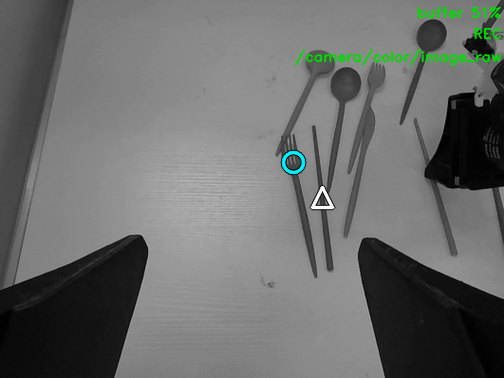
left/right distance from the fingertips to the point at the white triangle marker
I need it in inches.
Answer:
Close to 2.9 inches to the right.
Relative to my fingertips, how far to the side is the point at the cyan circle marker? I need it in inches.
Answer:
Just about 1.6 inches to the right.
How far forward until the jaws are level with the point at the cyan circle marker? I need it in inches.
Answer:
Close to 9.9 inches.
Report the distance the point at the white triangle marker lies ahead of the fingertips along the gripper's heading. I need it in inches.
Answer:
8.4 inches.
